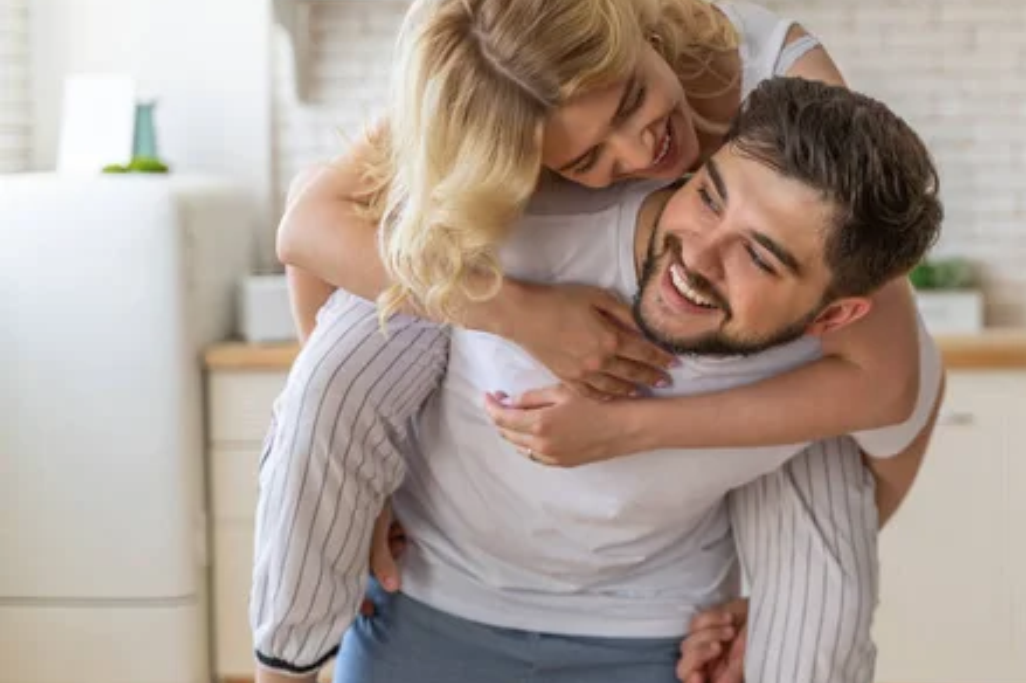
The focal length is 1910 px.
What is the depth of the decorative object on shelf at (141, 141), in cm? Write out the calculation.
Opposite edges: (139, 100), (139, 173)
Physical size ≈ 18.5 cm
Apparent size = 173 - 100 = 73 px
Distance = focal length · physical size / apparent size = 1910 · 18.5 / 73 = 484.0 cm
